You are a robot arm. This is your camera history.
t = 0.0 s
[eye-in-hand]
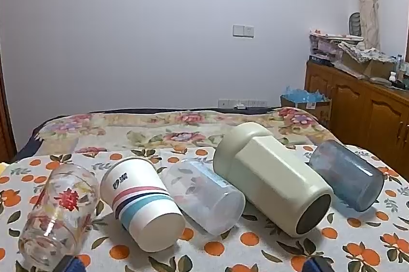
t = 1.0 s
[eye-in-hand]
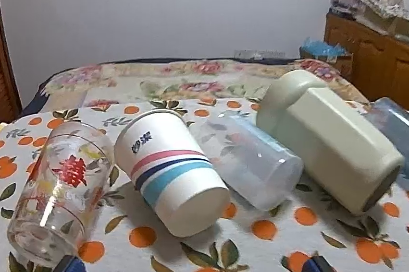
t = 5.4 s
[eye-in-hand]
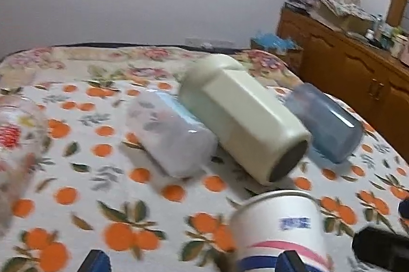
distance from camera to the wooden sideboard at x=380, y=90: 132.4 centimeters
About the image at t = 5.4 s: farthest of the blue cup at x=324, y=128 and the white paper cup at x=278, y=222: The blue cup
